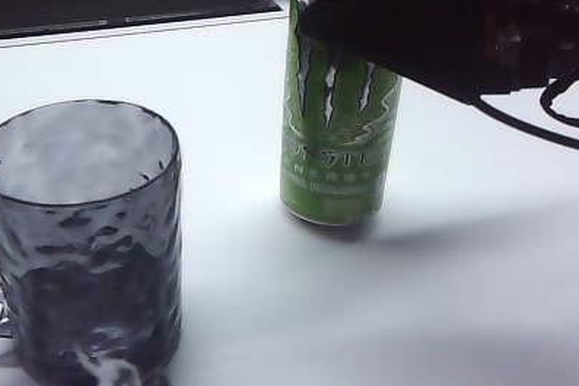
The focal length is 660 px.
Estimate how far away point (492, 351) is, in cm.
28.7
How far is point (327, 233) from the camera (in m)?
0.356
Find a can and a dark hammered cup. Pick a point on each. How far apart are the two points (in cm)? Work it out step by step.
Can: at (336, 140), depth ≈ 32.5 cm
Dark hammered cup: at (85, 225), depth ≈ 22.3 cm
Gap in the image plane ≈ 10.8 cm
Depth gap = 32.5 - 22.3 = 10.2 cm
Straight-line distance = √(gap in the image plane² + depth gap²) = √(10.8² + 10.2²) = 14.9 cm
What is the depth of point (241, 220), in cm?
36.6
